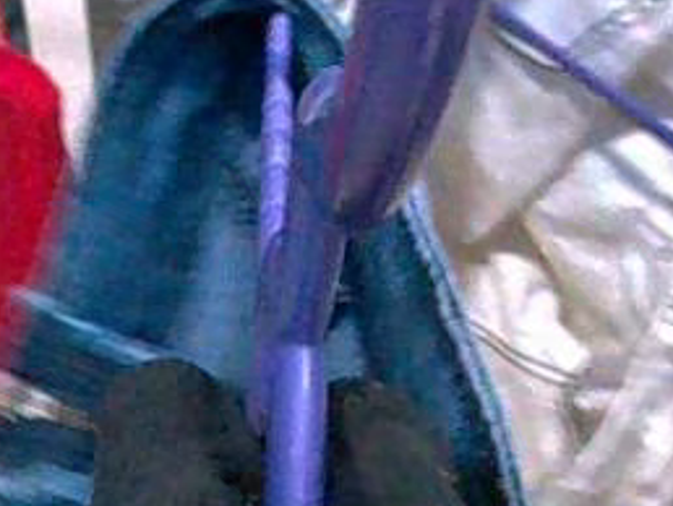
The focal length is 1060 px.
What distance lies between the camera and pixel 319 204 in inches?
2.76

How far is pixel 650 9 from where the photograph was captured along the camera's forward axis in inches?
16.02

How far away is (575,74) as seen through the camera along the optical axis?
0.436 metres

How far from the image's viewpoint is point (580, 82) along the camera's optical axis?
1.428 ft

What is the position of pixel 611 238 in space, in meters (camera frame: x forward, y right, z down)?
(0.472, 0.116, -0.005)

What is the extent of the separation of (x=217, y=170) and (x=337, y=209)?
0.082 m

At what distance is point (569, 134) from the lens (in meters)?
0.459

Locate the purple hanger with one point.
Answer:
(371, 92)

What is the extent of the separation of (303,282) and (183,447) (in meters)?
0.015

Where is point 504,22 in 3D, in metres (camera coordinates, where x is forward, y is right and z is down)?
(0.450, 0.067, -0.094)

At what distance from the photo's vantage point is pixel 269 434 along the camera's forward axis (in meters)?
0.080

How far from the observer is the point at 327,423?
84 millimetres

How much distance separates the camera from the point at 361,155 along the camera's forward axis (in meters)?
0.064
